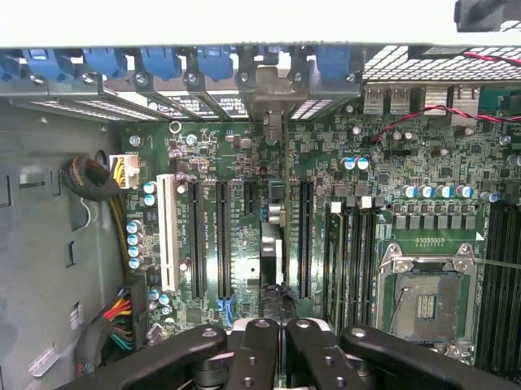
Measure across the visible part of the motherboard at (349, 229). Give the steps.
True size ~ 27.2 cm
Edge pixels: (127, 210), (486, 241)
Apparent size = sqrt((486 - 127)**2 + (241 - 210)**2) = 360 px
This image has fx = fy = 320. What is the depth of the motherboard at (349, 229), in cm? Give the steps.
Depth = focal length * true size / apparent size = 320 * 27.2 / 360 = 24.2 cm
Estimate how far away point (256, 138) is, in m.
0.233
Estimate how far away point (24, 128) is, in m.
0.148
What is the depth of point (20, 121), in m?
0.146
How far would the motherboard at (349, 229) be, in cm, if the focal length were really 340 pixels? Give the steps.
Depth = focal length * true size / apparent size = 340 * 27.2 / 360 = 25.7 cm
